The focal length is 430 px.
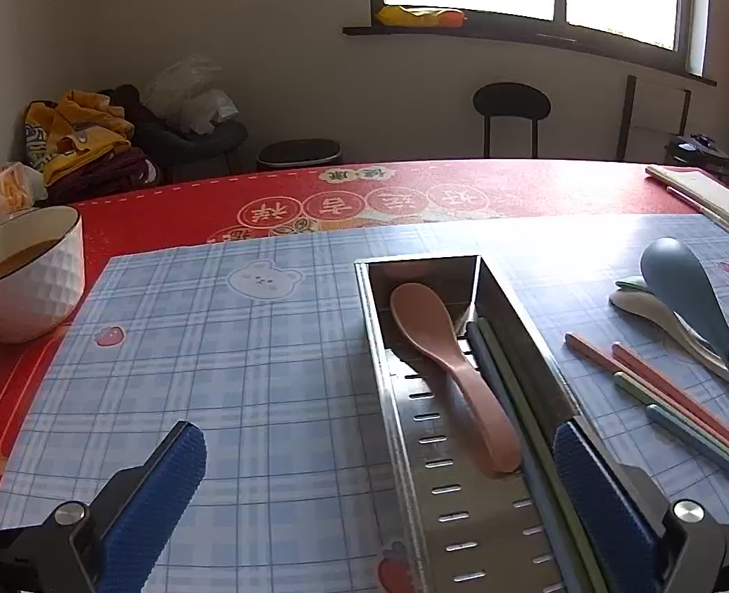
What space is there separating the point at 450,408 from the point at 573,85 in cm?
144.4

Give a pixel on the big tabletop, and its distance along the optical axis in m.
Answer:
[184,223], 0.461 m

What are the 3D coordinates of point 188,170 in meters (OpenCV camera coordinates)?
(-0.465, -0.329, 1.040)

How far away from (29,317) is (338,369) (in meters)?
0.26

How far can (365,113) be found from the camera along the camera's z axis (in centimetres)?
122.4

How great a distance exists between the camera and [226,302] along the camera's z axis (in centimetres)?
33.3

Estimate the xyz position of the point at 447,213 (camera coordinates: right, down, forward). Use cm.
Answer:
(9.0, -9.0, 45.8)

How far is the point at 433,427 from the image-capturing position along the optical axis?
23.0cm

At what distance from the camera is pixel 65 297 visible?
0.31 metres

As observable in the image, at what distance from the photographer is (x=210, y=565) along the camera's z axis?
0.537ft

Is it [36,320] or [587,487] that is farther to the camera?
[36,320]

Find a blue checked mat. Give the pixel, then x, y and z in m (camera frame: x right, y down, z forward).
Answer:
(238, 393), at (-0.077, 0.059, 0.255)

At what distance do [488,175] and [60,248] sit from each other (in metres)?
0.52

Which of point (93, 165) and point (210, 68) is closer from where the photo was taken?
point (93, 165)

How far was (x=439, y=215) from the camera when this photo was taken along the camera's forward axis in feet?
1.49

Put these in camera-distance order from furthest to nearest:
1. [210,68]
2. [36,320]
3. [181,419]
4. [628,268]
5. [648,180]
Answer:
[210,68]
[648,180]
[628,268]
[36,320]
[181,419]

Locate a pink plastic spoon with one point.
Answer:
(456,369)

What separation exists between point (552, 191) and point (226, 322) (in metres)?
0.43

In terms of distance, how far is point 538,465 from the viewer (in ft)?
0.66

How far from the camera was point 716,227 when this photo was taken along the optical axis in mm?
447
